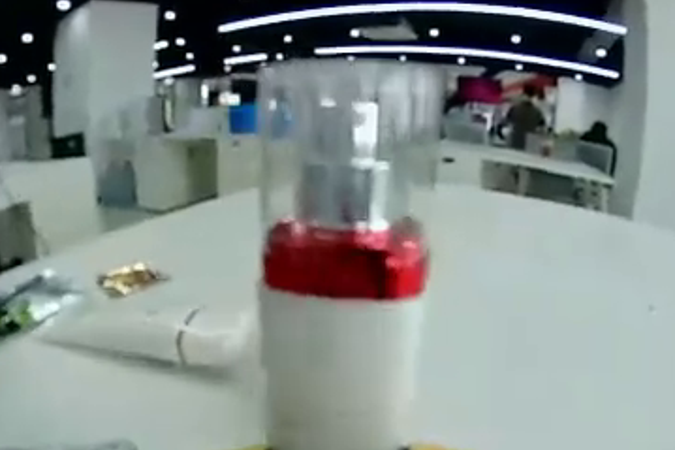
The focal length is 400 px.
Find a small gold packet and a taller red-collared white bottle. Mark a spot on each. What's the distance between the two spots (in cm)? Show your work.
Small gold packet: at (134, 277), depth ≈ 38.6 cm
Taller red-collared white bottle: at (350, 128), depth ≈ 6.7 cm
Difference in the image plane ≈ 22.5 cm
Depth difference = 38.6 - 6.7 = 31.9 cm
Total distance = sqrt(difference in the image plane^2 + depth difference^2) = sqrt(22.5^2 + 31.9^2) = 39.0 cm
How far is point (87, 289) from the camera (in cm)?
35.6
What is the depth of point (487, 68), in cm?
456.4
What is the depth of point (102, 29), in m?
2.970
